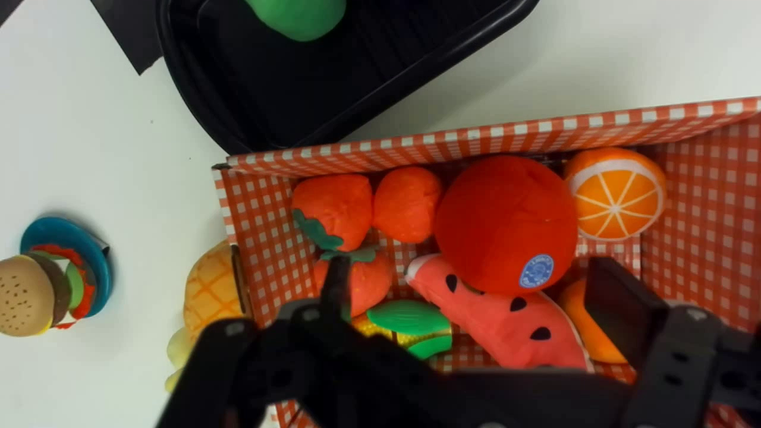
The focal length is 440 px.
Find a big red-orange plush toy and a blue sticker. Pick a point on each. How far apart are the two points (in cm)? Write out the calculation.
Big red-orange plush toy: at (506, 232), depth ≈ 22.1 cm
Blue sticker: at (537, 269), depth ≈ 22.3 cm
Offset in the image plane ≈ 2.5 cm
Depth offset = 22.3 - 22.1 = 0.2 cm
Total distance = √(offset in the image plane² + depth offset²) = √(2.5² + 0.2²) = 2.5 cm
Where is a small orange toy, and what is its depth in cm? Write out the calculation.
Pixel: (408, 194)
Edges: (397, 239), (414, 166)
Apparent size = √((414 - 397)² + (239 - 166)²) = 75 px
Real size ≈ 4.6 cm
Distance = focal length × real size / apparent size = 440 × 4.6 / 75 = 27.0 cm
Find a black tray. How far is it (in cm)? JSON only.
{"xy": [278, 93], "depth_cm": 32.3}
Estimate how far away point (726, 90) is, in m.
0.26
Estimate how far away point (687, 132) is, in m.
0.22
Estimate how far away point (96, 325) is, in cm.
42.3
